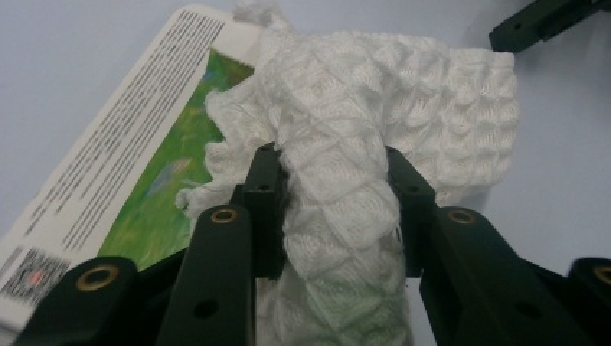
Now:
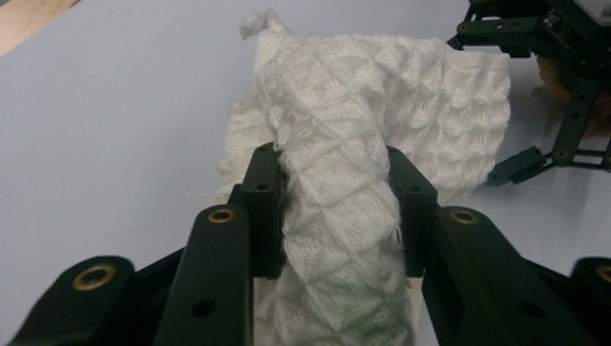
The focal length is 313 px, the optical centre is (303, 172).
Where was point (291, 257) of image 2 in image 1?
moved
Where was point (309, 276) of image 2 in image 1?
moved
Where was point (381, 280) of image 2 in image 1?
moved
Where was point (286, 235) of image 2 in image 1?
moved
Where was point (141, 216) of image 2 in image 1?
[21, 72]
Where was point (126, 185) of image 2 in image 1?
[0, 32]
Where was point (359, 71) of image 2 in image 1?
moved
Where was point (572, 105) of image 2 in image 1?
moved
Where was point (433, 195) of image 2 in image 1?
on the gripper
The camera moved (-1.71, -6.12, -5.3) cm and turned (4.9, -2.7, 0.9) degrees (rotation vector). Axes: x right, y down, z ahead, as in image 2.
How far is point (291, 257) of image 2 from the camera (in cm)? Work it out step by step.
In image 1: it moved, so can't triangulate
Depth by eye ≈ 7.5 cm
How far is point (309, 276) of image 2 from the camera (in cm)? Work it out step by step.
In image 1: it moved, so can't triangulate
Depth by eye ≈ 7.2 cm
